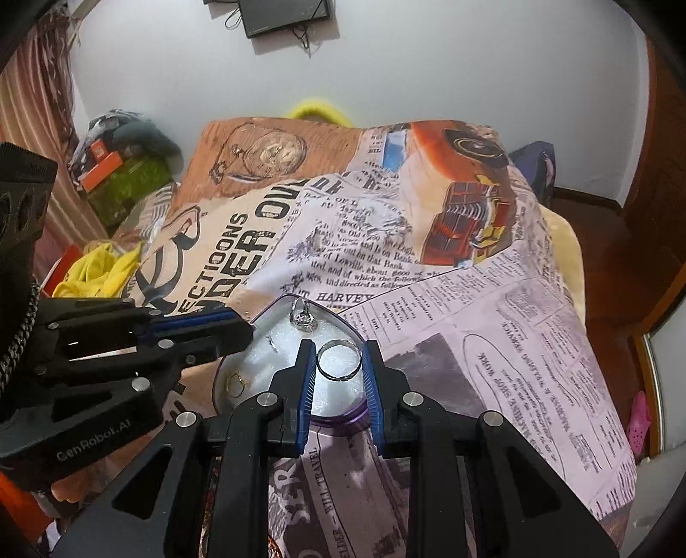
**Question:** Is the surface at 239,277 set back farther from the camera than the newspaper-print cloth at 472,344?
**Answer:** yep

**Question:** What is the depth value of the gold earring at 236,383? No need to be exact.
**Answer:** Depth: 6 inches.

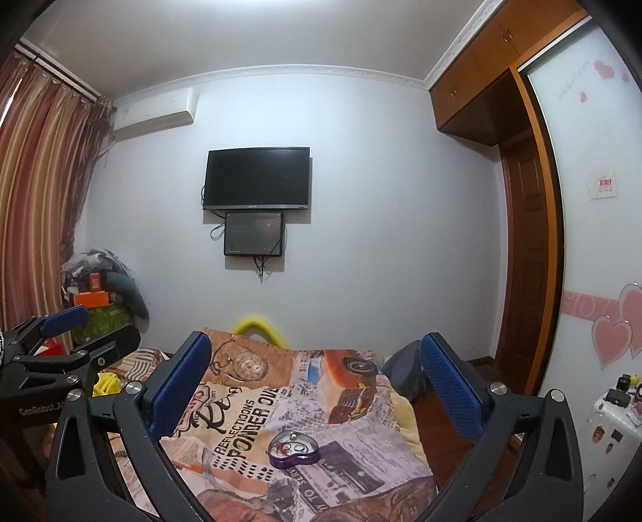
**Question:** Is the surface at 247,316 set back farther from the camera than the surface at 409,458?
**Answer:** yep

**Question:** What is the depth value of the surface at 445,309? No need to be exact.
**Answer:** Depth: 68 inches.

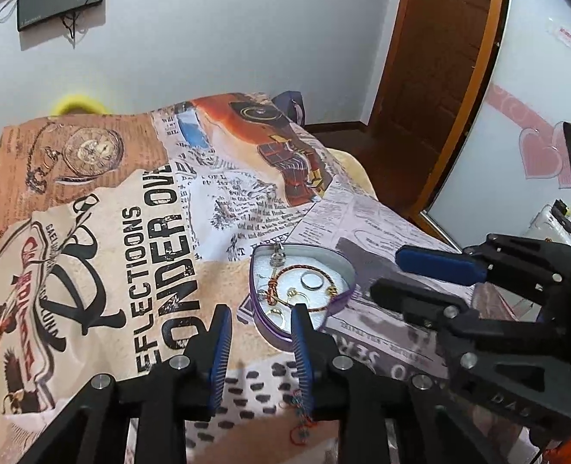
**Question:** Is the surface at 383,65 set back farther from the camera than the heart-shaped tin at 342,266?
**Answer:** yep

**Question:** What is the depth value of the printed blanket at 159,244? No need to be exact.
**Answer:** Depth: 10 inches.

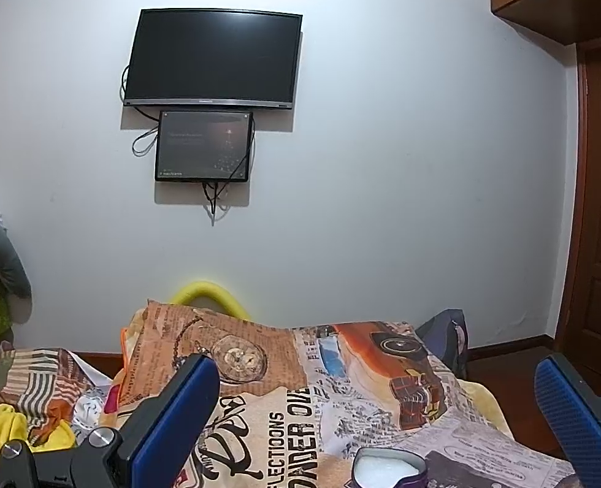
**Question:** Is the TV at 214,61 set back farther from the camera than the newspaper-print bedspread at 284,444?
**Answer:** yep

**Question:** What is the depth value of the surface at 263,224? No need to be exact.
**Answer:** Depth: 64 inches.

